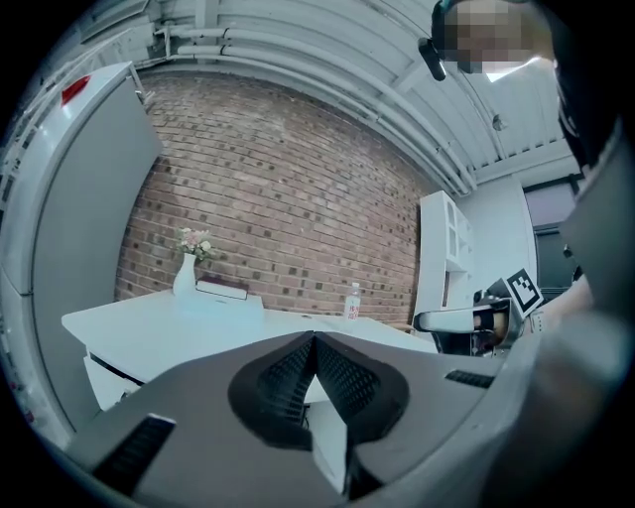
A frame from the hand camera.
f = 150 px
**Question:** nearer the camera? the surface at <416, 241> or the surface at <330, 154>
**Answer:** the surface at <330, 154>

**Question:** How much more depth does the surface at <391, 261> have than the surface at <190, 247> (cm)?
**Answer:** approximately 65.6 centimeters

**Question:** How far off is the surface at <416, 196> from whoever took this picture (cm)?
**Answer:** approximately 144.1 centimeters

**Question:** i need the depth for the surface at <427, 307>
Answer in cm.
**Answer:** approximately 107.7 centimeters

**Question:** In this image, is the surface at <405, 183> over 100 centimeters away from the camera?
**Answer:** yes

